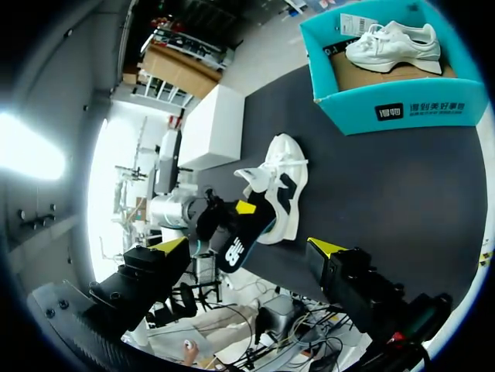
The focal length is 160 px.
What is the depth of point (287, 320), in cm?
79.9
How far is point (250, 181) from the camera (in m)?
0.326
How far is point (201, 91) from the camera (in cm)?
316.0
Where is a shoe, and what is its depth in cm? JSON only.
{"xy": [281, 177], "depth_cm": 37.7}
